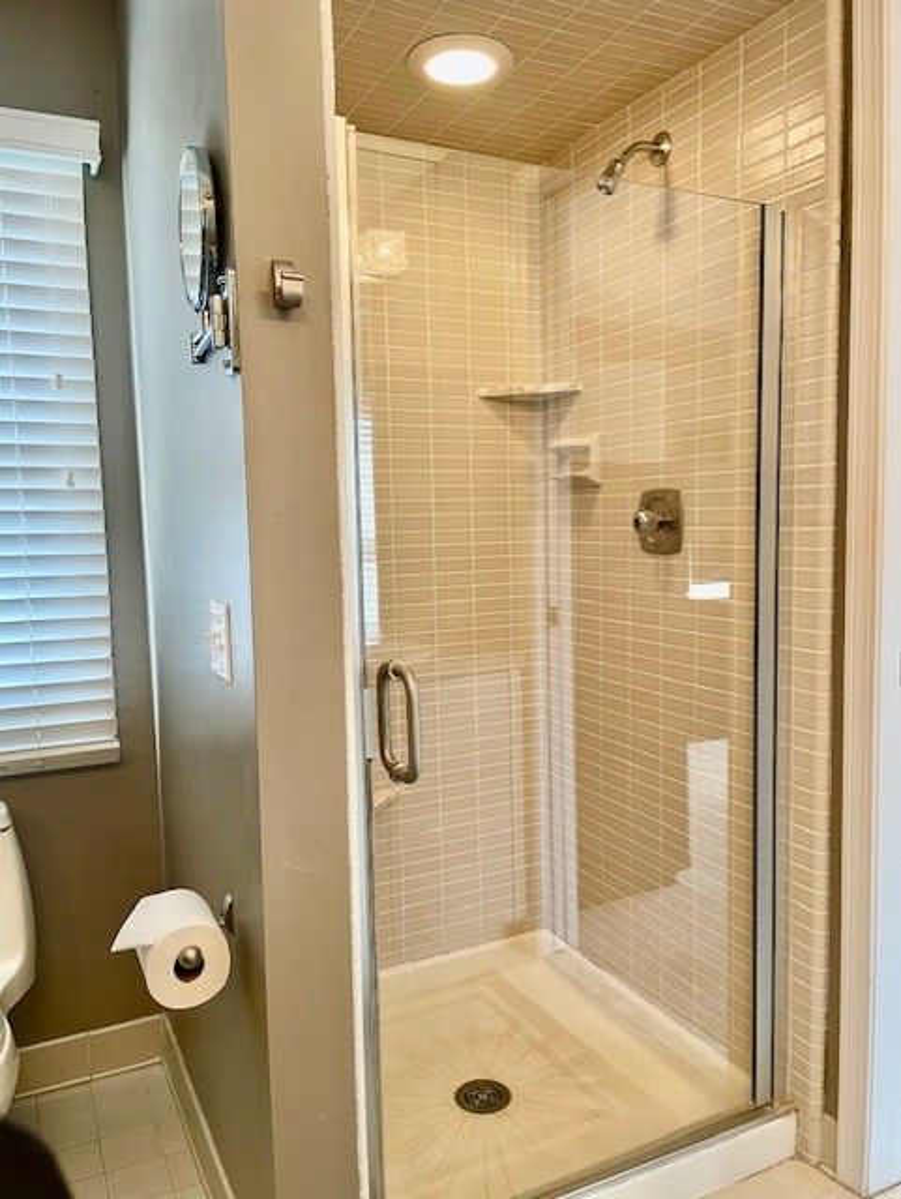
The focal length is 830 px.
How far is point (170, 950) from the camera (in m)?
1.258
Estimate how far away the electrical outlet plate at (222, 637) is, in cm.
131.3
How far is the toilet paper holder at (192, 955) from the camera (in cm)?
126.0
